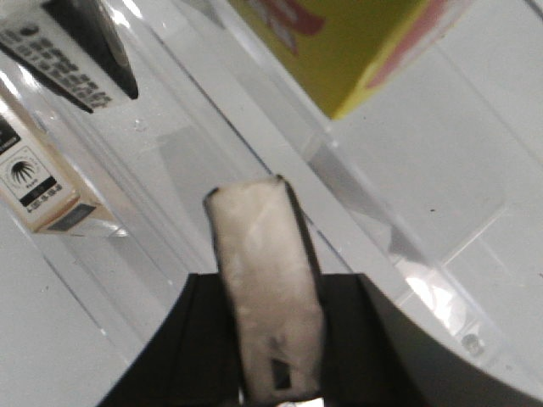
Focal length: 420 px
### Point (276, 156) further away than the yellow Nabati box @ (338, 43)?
Yes.

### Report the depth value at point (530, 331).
10 inches.

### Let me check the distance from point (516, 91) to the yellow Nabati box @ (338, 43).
10 inches.

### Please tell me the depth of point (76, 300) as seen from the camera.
9 inches.

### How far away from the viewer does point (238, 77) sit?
10 inches.

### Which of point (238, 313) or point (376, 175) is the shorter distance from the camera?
Point (238, 313).

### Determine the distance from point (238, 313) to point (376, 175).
7 inches.

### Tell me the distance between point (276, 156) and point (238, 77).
2 inches.

